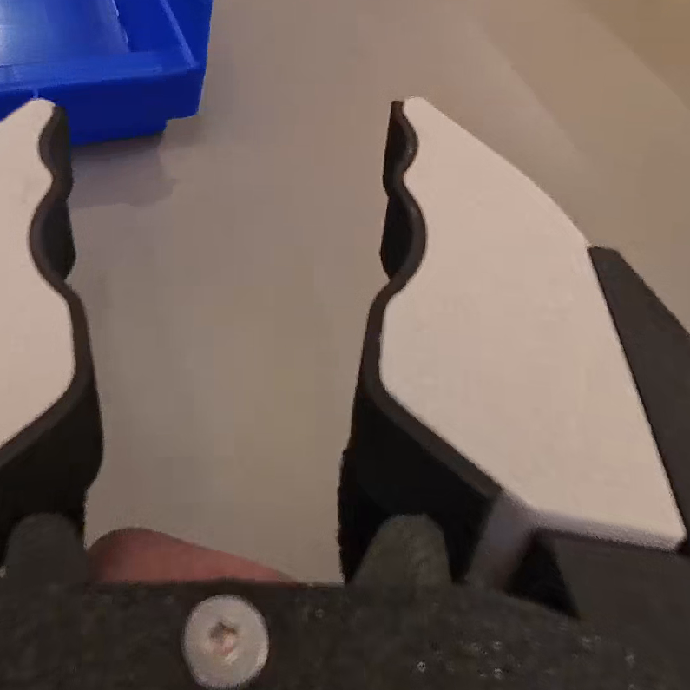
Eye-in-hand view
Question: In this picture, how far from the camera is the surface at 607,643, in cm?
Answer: About 6.0cm.

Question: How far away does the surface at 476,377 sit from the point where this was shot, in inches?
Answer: About 3.1in.

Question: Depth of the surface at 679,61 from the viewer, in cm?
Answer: About 40.5cm.

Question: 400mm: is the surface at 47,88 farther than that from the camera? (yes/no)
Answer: No.

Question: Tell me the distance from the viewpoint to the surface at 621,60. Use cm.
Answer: About 39.3cm.

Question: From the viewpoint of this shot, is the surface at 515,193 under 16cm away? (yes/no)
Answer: Yes.

